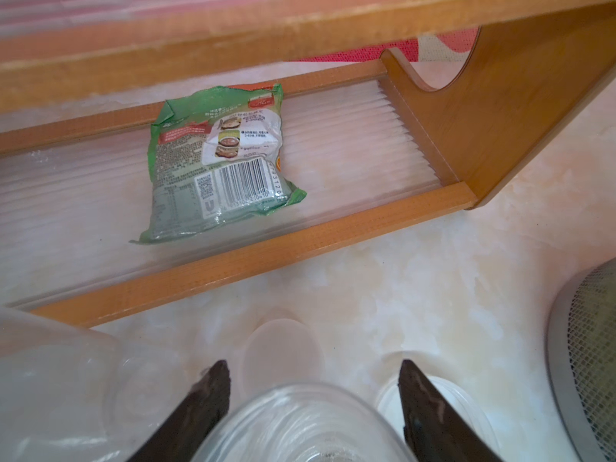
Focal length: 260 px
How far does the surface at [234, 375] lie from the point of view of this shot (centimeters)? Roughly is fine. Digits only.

17

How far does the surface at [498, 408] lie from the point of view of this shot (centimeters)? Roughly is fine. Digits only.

16

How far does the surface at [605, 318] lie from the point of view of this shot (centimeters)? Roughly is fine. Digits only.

14

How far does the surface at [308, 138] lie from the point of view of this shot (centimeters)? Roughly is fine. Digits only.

26

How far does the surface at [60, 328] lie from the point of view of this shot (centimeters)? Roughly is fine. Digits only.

17

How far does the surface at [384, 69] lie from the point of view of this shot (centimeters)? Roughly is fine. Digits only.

28

